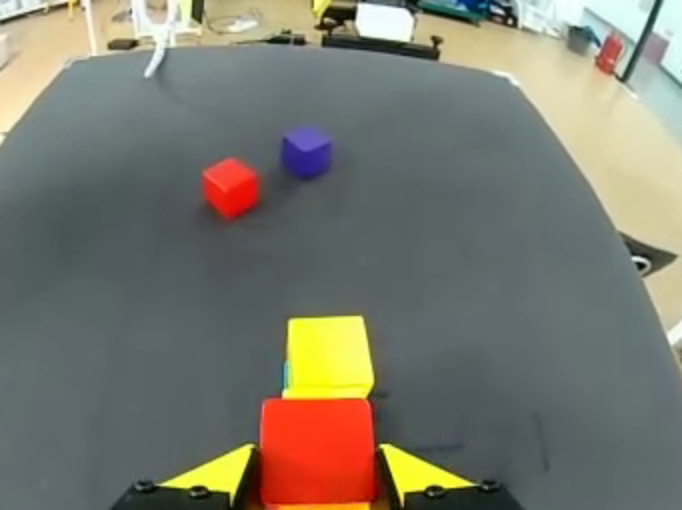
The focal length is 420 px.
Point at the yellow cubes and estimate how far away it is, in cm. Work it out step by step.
Location: (329, 357)
Edges: (287, 357), (371, 357)
Size in pixels = 371 - 287 = 84 px
Physical size ≈ 3.2 cm
Depth = focal length · physical size / size in pixels = 420 · 3.2 / 84 = 16.0 cm
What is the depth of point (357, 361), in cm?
15.7
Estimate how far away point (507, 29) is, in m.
3.068
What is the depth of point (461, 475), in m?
0.217
